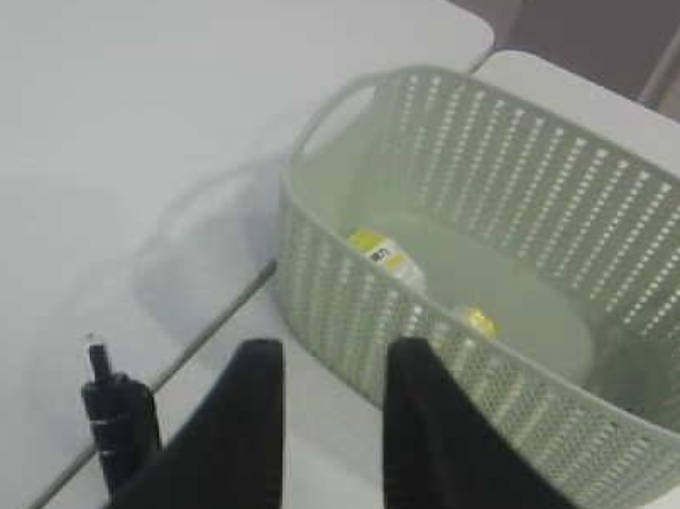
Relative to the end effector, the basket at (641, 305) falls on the right.
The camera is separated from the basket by 43.4cm.
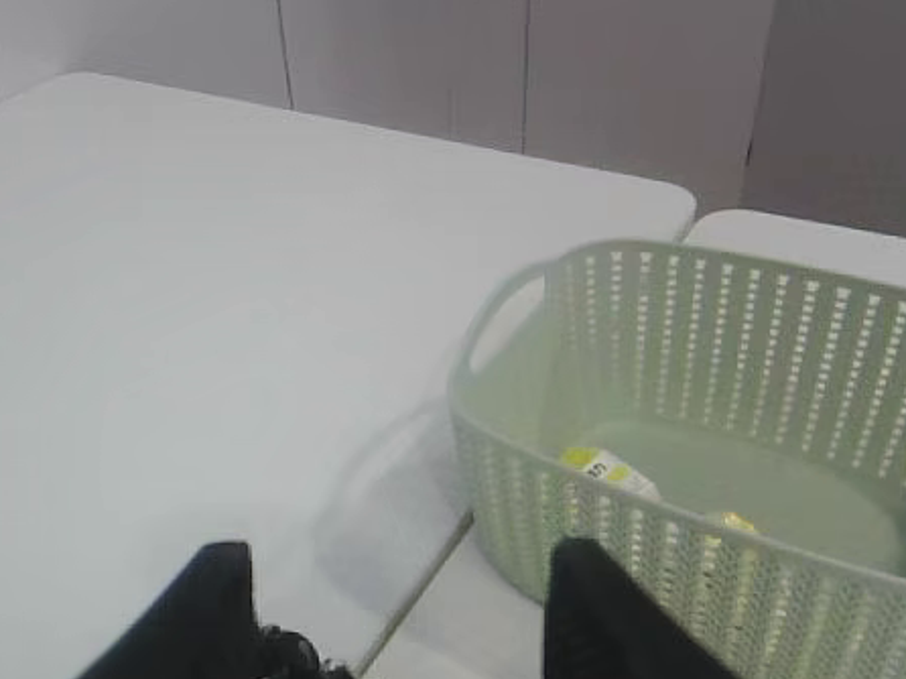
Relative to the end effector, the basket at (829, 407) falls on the right.
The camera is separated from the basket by 42.8cm.
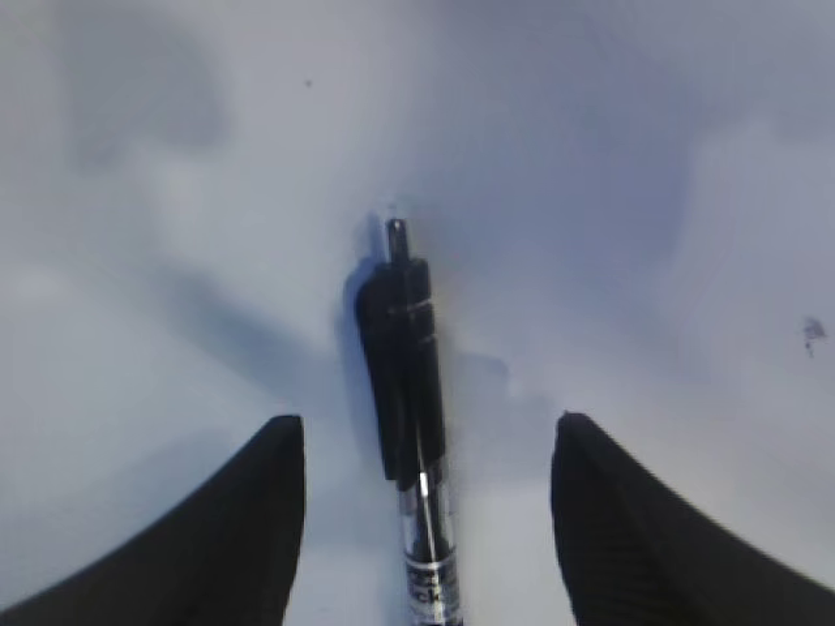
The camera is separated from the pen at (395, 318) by 12.9cm.
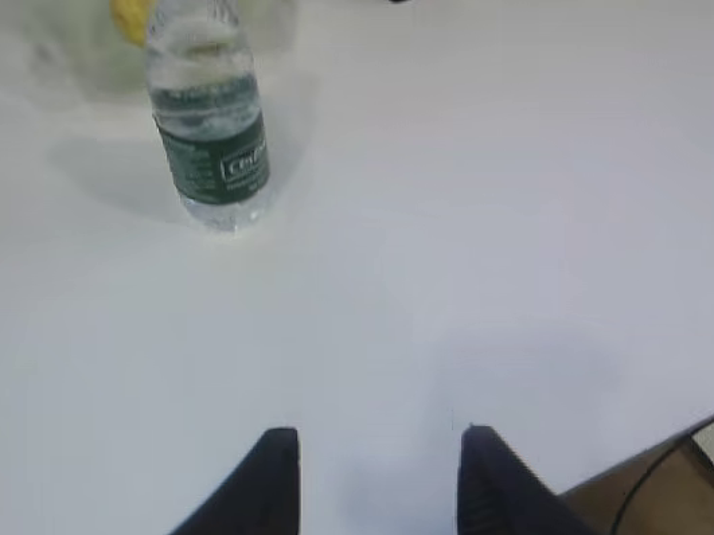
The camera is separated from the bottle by 34.3cm.
